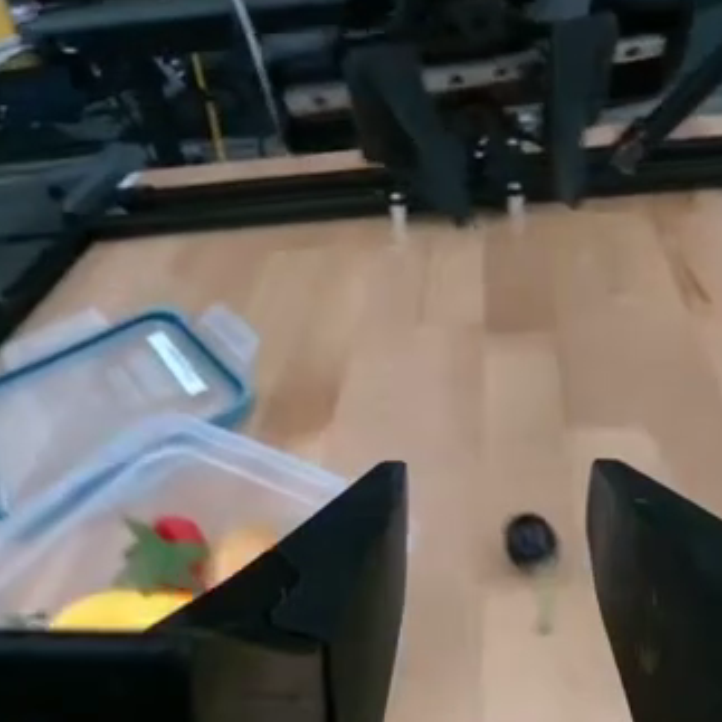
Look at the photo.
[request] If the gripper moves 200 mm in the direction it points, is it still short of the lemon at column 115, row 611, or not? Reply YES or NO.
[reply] NO.
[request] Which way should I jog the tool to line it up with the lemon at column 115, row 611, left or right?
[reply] Left.
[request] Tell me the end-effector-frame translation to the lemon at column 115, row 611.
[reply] Left 143 mm, then down 145 mm, then forward 156 mm.
